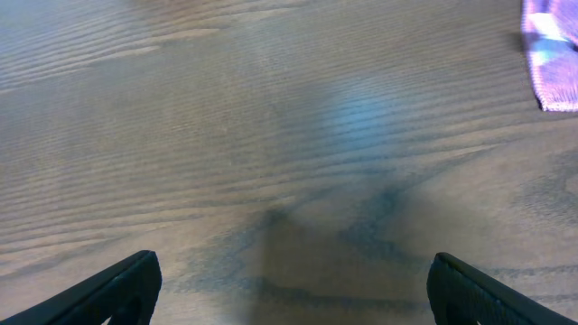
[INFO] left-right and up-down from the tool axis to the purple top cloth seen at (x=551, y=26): Right 0.191 m; up 0.068 m
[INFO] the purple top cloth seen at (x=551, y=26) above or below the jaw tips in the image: Above
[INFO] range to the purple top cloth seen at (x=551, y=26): 0.213 m
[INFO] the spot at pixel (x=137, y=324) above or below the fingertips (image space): Below
